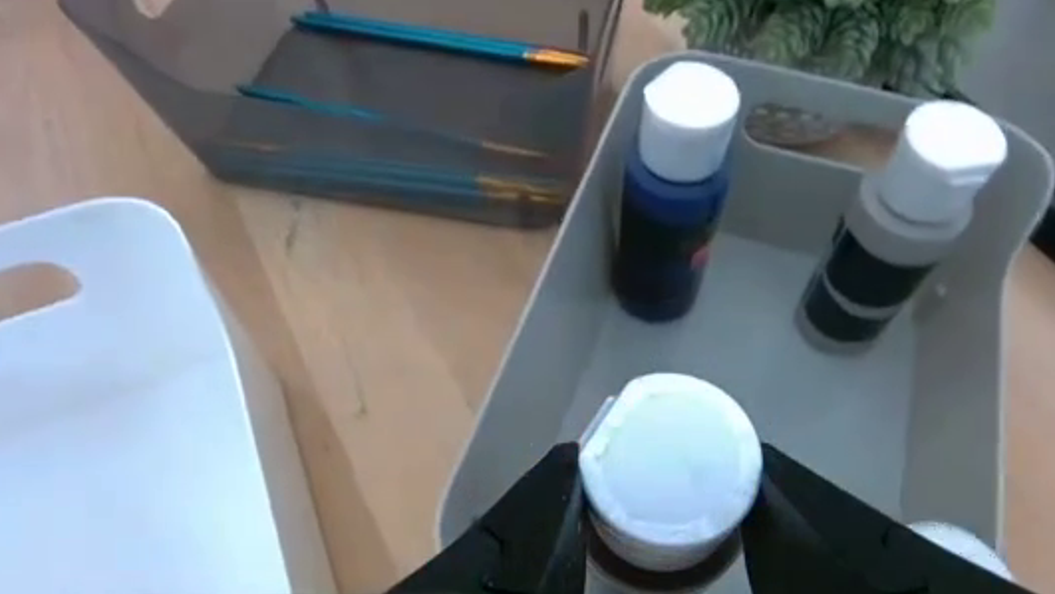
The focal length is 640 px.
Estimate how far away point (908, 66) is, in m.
0.23
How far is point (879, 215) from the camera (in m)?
0.19
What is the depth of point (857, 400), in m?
0.24
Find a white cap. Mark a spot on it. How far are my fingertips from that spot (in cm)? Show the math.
Where the fingertips would meet: at (659, 466), depth ≈ 10.9 cm
White cap: at (694, 94), depth ≈ 17.7 cm
Ahead = object depth - fingertip depth = 17.7 - 10.9 = 6.8 cm
Right of the fingertips ≈ 1.6 cm
Down from the fingertips ≈ -9.2 cm
Distance = √(ahead² + right² + down²) = √(6.8² + 1.6² + (-9.2)²) = 11.6 cm
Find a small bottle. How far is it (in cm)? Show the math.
Location: (904, 219)
Edge pixels: (854, 199), (942, 257)
Apparent size = √((942 - 854)² + (257 - 199)²) = 105 px
Real size ≈ 3.2 cm
Depth = focal length × real size / apparent size = 640 × 3.2 / 105 = 19.5 cm
